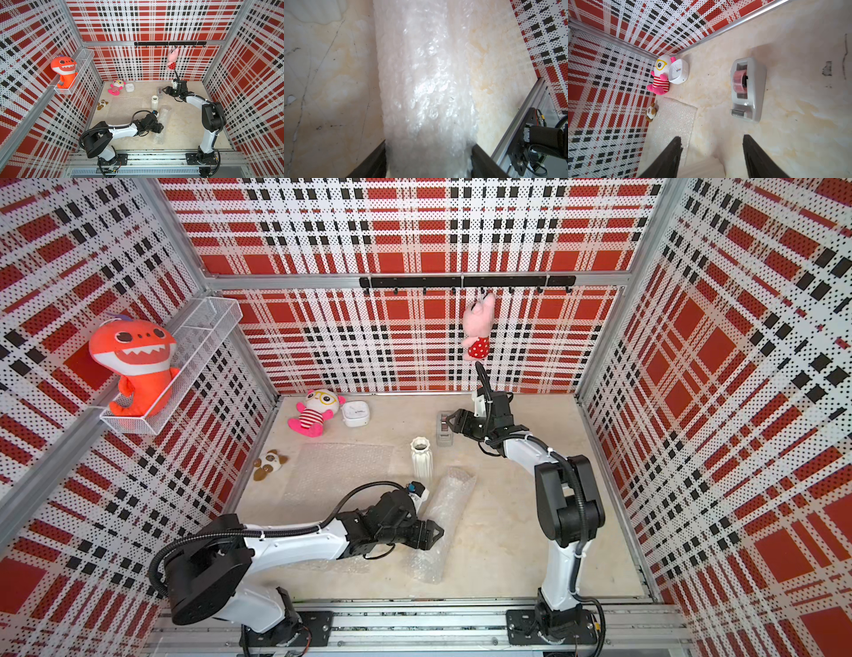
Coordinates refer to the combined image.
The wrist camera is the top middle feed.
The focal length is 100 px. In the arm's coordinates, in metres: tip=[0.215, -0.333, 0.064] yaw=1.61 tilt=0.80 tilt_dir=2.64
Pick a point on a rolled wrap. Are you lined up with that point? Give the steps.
Rolled wrap: pixel (422, 76)
Where the gripper would land if it went straight down: (409, 132)
Error right in the picture ≈ -0.021 m, after correcting for the viewing angle (in raw pixels, the point is right of the landing spot)
Error up in the picture ≈ 0.051 m
Picture right, in the arm's axes = (cos(yaw), sin(yaw)) = (cos(1.61), sin(1.61)) = (-0.039, 0.999)
Picture up, in the arm's axes = (-sin(yaw), cos(yaw)) = (-0.999, -0.039)
Move = error right × picture right + error up × picture up = -0.021 × (-0.039, 0.999) + 0.051 × (-0.999, -0.039) = (-0.050, -0.023) m
New position = tip + move = (0.215, -0.333) + (-0.050, -0.023) = (0.165, -0.356) m
Distance to move = √((-0.050)² + (-0.023)²) = 0.055 m
Lined up (within 0.02 m)? 0.055 ≥ 0.02, so no
